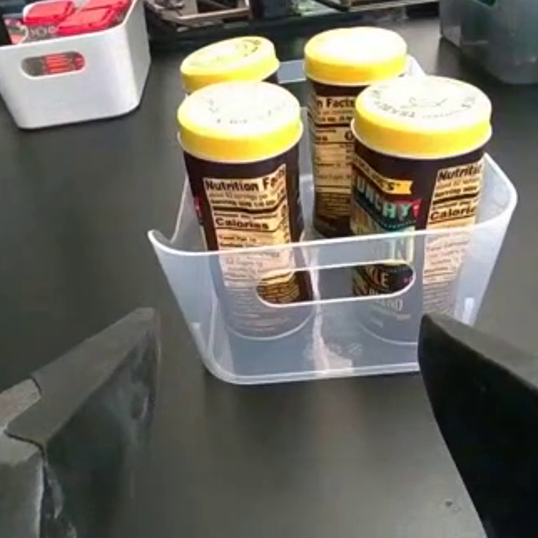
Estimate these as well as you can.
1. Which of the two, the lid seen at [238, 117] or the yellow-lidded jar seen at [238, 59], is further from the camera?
yellow-lidded jar
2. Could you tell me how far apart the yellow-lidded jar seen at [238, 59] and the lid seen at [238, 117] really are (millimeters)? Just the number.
73
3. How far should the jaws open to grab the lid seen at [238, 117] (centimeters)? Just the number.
4.9
